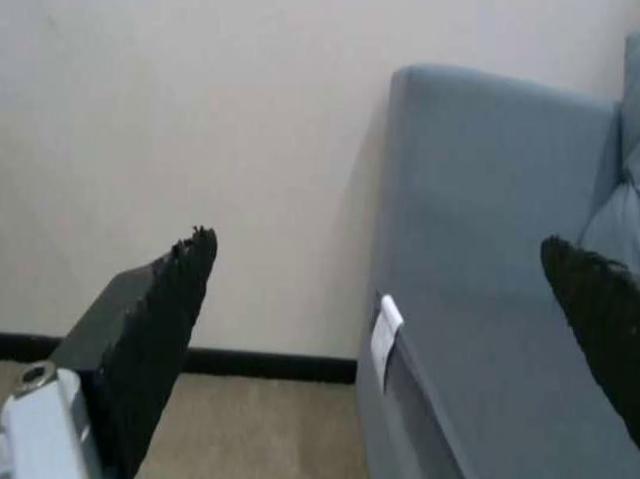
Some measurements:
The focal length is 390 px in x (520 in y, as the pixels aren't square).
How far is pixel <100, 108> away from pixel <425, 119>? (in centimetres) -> 62.4
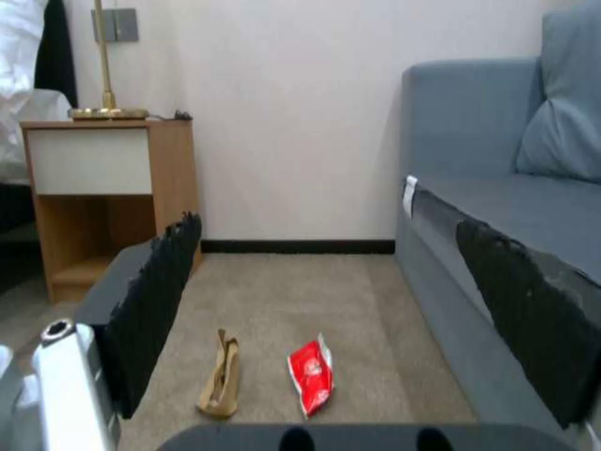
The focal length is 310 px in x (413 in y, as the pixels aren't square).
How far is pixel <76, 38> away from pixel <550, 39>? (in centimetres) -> 171.2
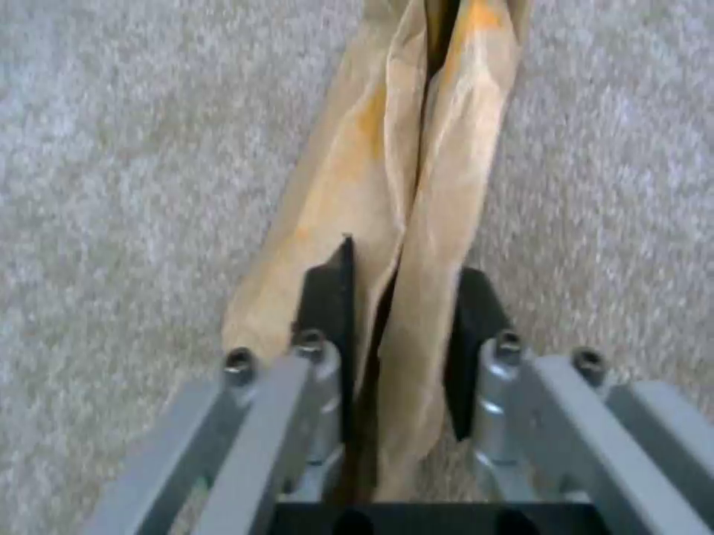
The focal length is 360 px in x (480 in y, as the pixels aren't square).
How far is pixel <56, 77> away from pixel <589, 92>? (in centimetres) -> 25.8
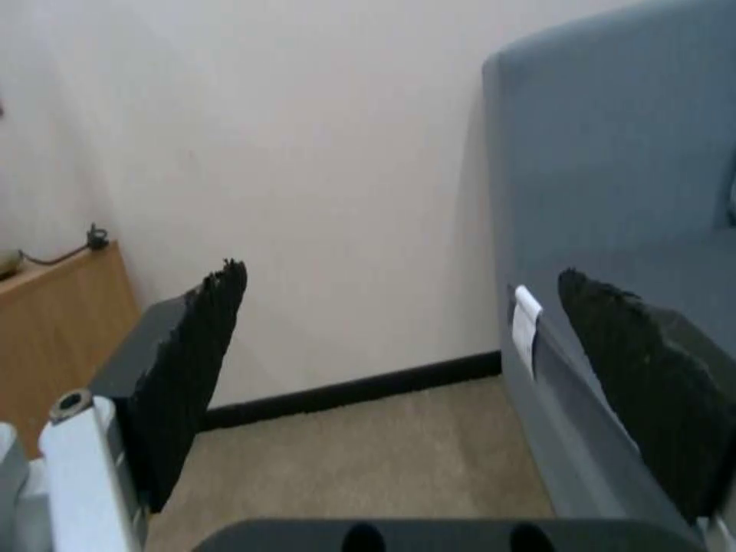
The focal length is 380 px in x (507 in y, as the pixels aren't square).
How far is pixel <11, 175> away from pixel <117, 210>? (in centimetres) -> 24.1
